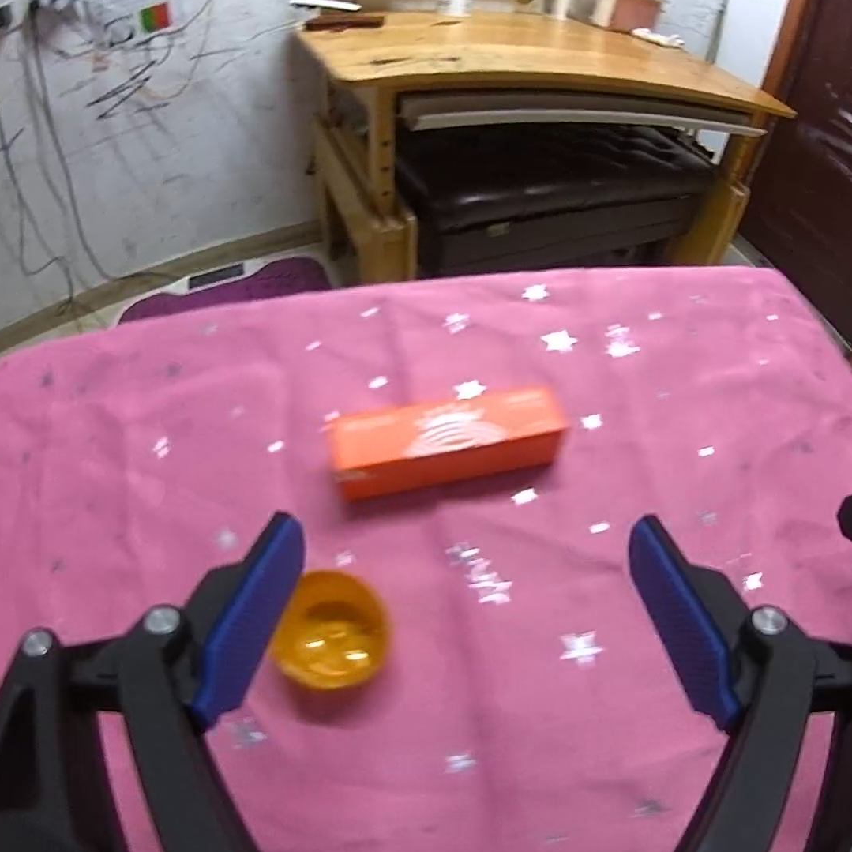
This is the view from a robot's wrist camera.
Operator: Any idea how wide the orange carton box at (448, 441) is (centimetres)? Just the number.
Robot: 3.2
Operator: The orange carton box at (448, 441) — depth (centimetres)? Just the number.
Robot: 18.2
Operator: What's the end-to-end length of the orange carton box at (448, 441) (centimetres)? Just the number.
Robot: 9.4
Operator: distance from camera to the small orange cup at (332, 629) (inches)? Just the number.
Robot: 6.2
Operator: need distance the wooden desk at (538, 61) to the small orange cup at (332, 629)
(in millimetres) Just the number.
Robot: 861
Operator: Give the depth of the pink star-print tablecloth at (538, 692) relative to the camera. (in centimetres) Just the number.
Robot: 14.9
